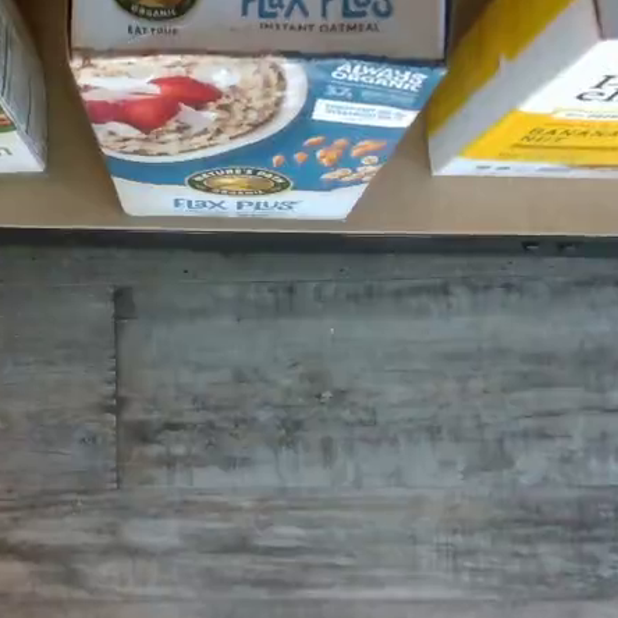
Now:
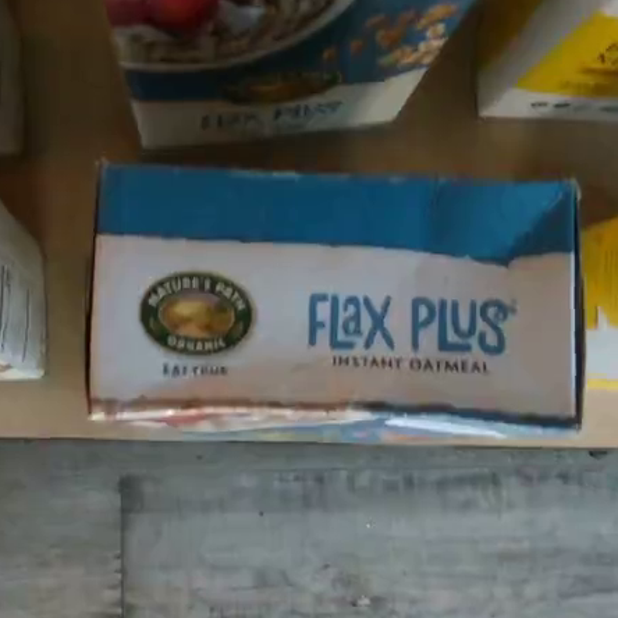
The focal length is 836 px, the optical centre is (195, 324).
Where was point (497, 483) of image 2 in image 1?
[448, 292]
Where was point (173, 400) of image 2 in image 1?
[135, 50]
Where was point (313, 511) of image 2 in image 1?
[284, 317]
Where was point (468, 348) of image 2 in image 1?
[364, 14]
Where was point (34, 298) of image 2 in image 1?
[36, 92]
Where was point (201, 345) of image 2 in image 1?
[157, 13]
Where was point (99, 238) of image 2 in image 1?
out of view
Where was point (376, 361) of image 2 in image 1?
[294, 26]
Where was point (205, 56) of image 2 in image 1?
out of view
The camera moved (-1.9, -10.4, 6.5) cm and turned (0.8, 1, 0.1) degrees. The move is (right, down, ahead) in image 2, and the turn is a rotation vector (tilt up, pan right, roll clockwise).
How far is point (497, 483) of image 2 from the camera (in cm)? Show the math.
In image 1: (448, 292)
Lens distortion: small
With the camera's turn undone = (448, 292) rotated by (-0.8, -1, -0.1) degrees = (432, 303)
Disparity in y = 303 - 483 = -180 px
Pixels from centre = 303 - 324 = -21 px
Depth = (focal length * move down - pixels from centre * move ahead) / disparity = (836 * (-10.4) - (-21) * 6.5) / (-180) = (-8694.4 - (-136.5)) / (-180) = -8557.9 / (-180) = 47.5 cm
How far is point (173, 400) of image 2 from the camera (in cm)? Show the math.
In image 1: (135, 50)
Lens distortion: small
With the camera's turn undone = (135, 50) rotated by (-0.8, -1, -0.1) degrees = (120, 63)
Disparity in y = 63 - 400 = -337 px
Pixels from centre = 63 - 324 = -261 px
Depth = (focal length * move down - pixels from centre * move ahead) / disparity = (836 * (-10.4) - (-261) * 6.5) / (-337) = (-8694.4 - (-1696.5)) / (-337) = -6997.9 / (-337) = 20.8 cm
